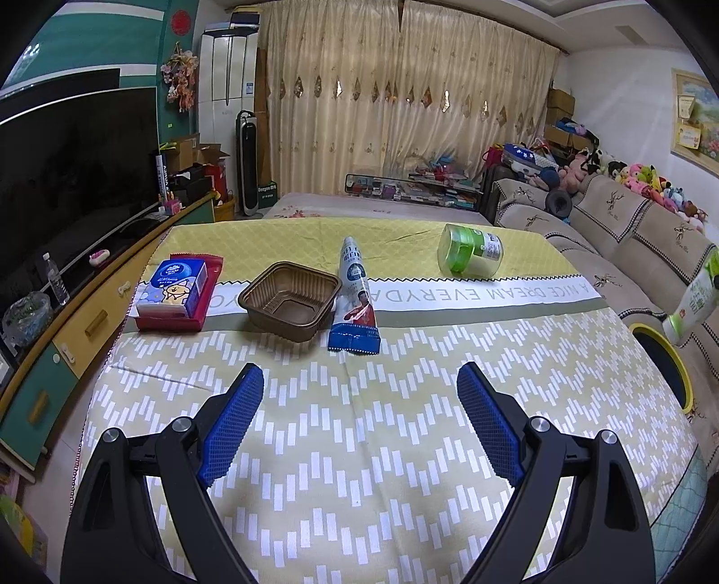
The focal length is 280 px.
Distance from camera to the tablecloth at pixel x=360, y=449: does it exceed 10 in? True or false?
False
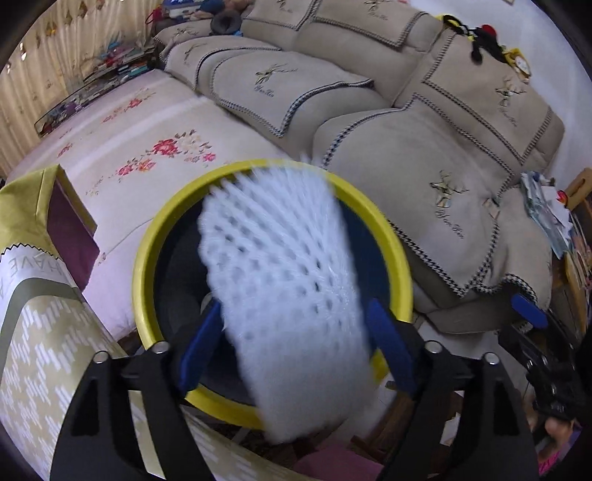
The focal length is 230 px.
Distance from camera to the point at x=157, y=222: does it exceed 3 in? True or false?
True
